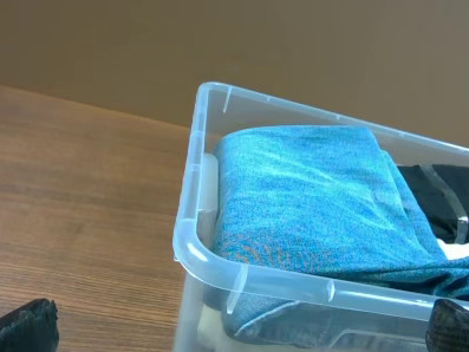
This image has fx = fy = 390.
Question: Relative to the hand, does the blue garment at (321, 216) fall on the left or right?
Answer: right

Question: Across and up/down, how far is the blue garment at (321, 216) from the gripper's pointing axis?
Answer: Right by 0.052 meters, then down by 0.063 meters

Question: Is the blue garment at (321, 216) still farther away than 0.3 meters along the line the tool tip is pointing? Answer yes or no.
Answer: No

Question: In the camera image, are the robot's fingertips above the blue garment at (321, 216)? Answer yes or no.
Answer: No

